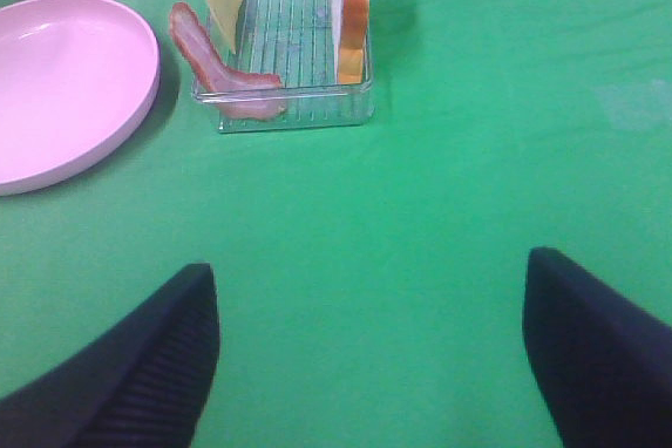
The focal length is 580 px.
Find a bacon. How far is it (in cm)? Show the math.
Position in the image: (217, 77)
Opposite edges: (169, 30), (276, 115)
Size in the image = sqrt((276 - 169)**2 + (115 - 30)**2) = 137 px
True size ~ 9.9 cm
Distance = focal length * true size / size in the image = 580 * 9.9 / 137 = 41.9 cm
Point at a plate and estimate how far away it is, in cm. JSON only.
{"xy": [72, 60], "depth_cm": 51.6}
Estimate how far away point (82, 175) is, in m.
0.444
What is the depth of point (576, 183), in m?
0.418
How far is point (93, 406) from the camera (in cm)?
7.0
